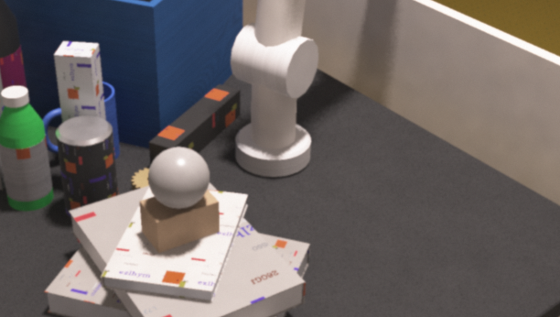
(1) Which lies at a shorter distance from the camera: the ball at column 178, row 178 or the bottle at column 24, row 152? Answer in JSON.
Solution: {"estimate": "ball"}
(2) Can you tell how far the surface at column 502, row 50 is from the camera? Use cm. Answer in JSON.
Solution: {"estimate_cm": 126.6}
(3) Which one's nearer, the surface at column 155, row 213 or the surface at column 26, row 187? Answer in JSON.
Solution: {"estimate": "surface at column 155, row 213"}
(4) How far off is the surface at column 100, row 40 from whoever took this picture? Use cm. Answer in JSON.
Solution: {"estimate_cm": 119.9}
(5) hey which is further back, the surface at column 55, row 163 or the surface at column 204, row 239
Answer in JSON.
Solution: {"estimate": "surface at column 55, row 163"}
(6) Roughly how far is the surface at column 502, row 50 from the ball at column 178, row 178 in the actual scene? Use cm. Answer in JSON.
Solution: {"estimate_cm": 58.1}
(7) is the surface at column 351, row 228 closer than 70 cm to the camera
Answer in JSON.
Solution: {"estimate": false}
